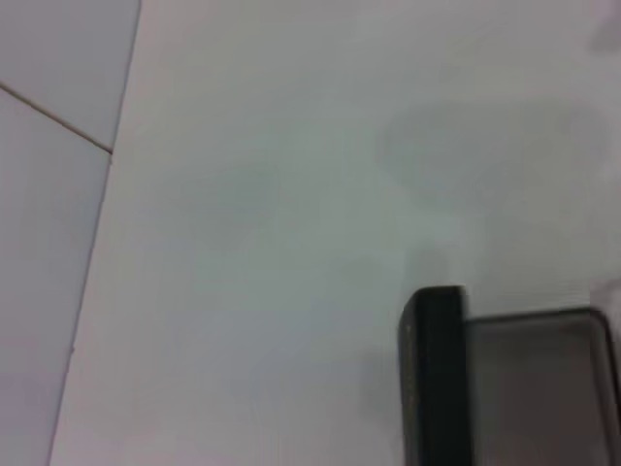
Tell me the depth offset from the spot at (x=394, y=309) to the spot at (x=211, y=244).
2.8 in.
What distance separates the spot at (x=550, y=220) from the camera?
10.5 in.
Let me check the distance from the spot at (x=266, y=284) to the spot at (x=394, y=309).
3.1 in.
